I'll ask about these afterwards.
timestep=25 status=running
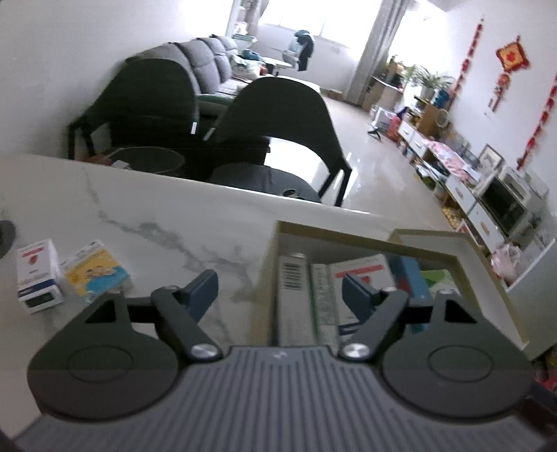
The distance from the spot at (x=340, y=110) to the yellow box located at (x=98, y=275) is 402 cm.
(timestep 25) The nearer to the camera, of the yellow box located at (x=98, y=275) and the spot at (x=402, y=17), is the yellow box located at (x=98, y=275).
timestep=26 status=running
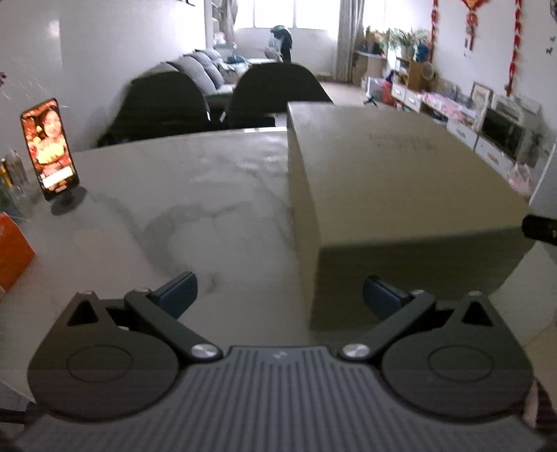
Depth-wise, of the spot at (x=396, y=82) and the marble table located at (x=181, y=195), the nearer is the marble table located at (x=181, y=195).
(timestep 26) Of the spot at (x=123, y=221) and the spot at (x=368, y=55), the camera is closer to the spot at (x=123, y=221).
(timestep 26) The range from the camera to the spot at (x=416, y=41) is 237 cm.
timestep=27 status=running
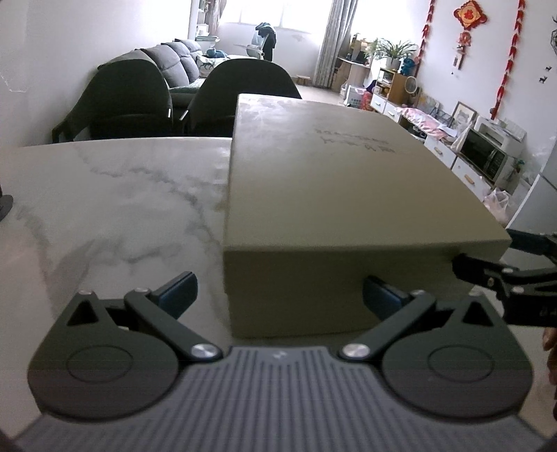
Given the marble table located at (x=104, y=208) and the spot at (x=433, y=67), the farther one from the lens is the spot at (x=433, y=67).
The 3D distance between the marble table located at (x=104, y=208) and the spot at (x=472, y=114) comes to 262 cm.
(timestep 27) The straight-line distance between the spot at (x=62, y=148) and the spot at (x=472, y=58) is 291 cm.
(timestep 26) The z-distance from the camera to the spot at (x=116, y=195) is 36 cm.
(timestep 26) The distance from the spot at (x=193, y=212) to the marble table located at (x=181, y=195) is 5 cm.
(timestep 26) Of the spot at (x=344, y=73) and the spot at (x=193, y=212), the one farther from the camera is the spot at (x=344, y=73).
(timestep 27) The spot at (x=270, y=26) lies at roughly 325 cm from the camera.
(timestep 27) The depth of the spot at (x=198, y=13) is 268 cm.
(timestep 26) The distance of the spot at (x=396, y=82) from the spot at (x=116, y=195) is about 350 cm.
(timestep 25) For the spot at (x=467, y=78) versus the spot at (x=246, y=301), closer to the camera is the spot at (x=246, y=301).
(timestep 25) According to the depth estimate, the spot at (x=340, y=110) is 369 cm from the camera.
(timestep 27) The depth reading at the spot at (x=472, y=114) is 175 cm.
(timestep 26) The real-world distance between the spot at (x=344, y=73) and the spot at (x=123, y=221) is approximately 500 cm.
